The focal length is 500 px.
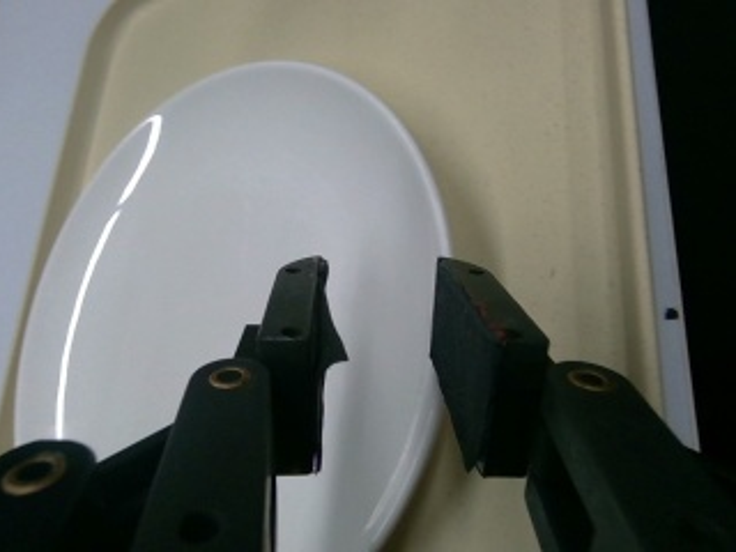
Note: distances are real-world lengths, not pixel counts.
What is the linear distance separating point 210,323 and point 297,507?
75 mm

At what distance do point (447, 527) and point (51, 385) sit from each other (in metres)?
0.182

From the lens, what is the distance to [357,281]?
16.0 centimetres

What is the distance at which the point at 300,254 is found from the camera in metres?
0.174

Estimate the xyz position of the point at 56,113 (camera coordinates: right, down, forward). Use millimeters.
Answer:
(-205, -107, 312)

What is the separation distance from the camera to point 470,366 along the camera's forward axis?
0.084 metres

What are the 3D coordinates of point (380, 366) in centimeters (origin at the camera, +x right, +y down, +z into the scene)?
(0.3, 2.7, 14.9)

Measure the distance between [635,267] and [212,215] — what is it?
0.494 ft

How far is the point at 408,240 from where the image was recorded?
14.6 cm

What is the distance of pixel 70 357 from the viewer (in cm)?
21.6

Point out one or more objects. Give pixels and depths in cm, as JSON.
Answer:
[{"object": "plate", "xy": [235, 265], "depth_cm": 18.7}]

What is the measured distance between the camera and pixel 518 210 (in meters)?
0.143

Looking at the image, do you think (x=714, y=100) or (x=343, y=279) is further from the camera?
(x=343, y=279)

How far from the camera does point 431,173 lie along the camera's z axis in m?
0.140

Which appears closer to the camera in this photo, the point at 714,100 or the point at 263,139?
the point at 714,100

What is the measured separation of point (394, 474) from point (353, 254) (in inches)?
2.66

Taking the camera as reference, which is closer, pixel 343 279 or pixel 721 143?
pixel 721 143

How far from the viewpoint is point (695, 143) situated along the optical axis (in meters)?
0.126
